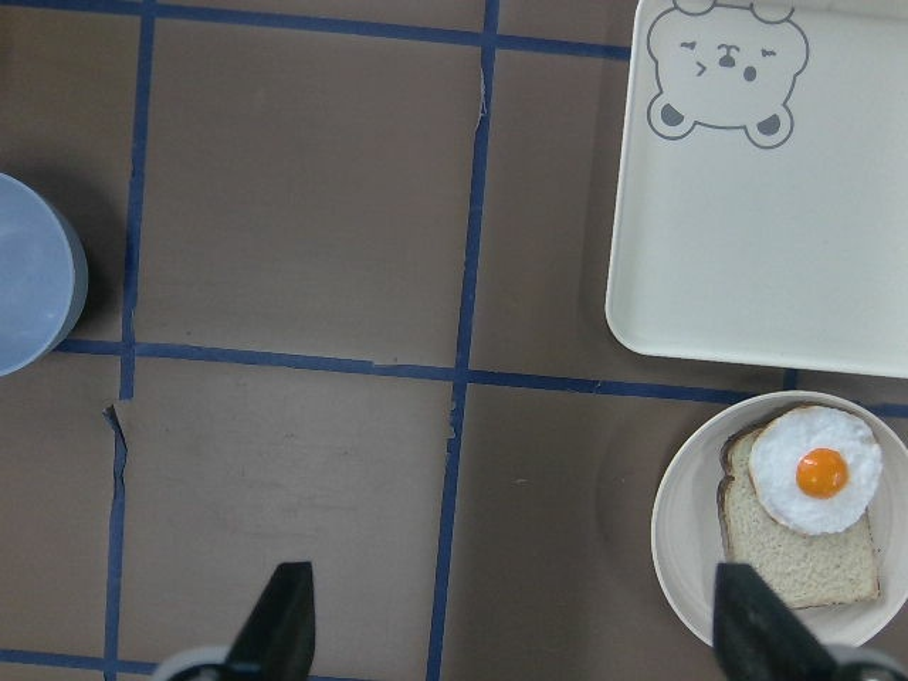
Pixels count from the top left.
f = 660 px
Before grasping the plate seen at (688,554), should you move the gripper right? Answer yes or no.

yes

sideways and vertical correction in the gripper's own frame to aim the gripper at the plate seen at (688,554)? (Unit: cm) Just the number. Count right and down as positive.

15.4, 13.3

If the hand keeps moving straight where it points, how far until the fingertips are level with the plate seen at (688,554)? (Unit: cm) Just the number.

31.0

